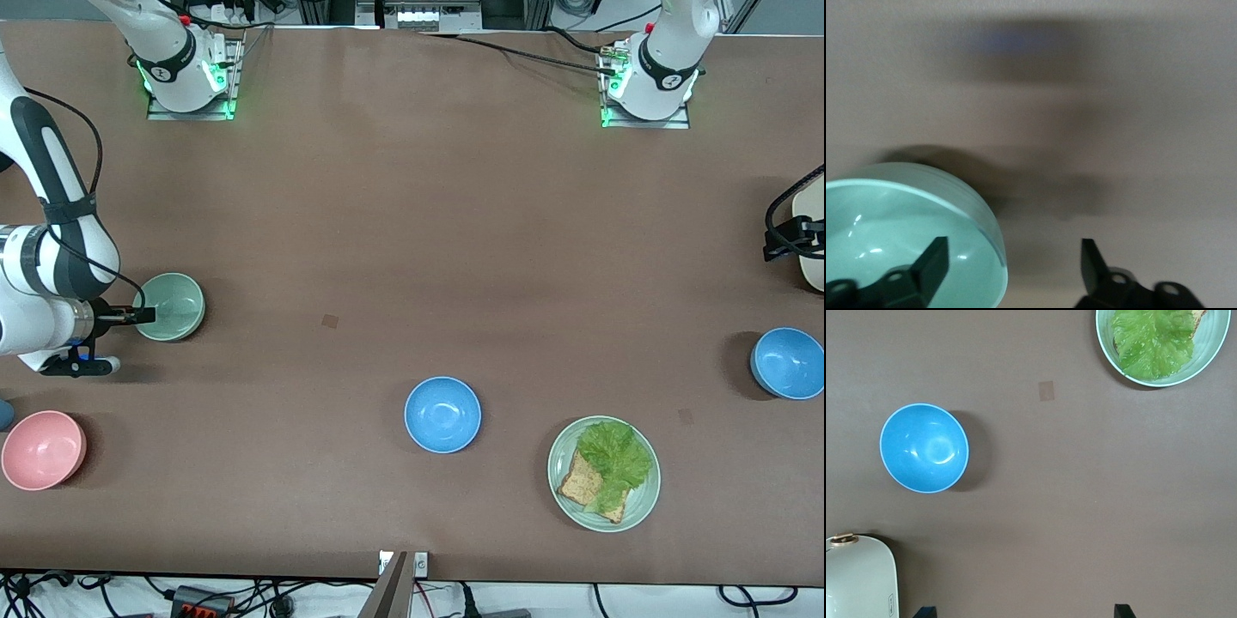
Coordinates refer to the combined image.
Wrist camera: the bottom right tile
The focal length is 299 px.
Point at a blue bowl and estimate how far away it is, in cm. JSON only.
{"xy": [923, 449], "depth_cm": 49.3}
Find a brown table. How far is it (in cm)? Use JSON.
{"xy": [1090, 511], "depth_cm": 52.3}
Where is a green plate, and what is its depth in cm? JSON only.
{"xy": [1213, 343], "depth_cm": 45.0}
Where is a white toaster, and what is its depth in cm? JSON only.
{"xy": [843, 599], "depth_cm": 40.7}
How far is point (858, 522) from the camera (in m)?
0.533
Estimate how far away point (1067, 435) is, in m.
0.497
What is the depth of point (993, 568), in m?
0.548
